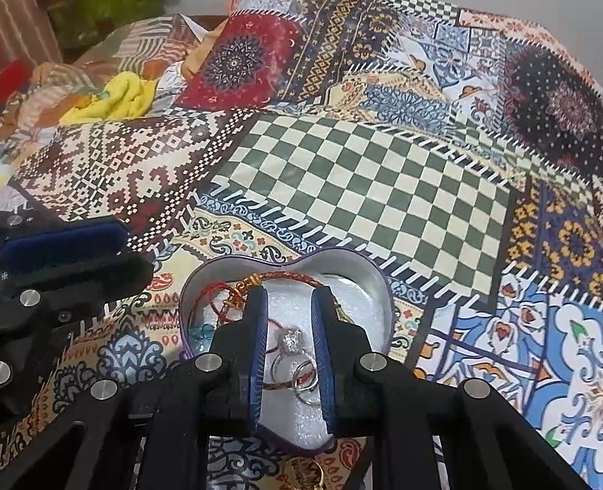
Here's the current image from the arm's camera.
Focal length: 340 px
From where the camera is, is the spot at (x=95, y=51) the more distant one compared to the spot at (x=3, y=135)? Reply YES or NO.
YES
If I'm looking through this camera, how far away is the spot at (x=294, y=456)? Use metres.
0.139 m
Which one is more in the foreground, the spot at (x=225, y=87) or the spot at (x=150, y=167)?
the spot at (x=150, y=167)
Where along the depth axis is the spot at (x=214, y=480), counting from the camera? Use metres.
0.124 m
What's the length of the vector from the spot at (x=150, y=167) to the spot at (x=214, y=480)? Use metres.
0.226 m
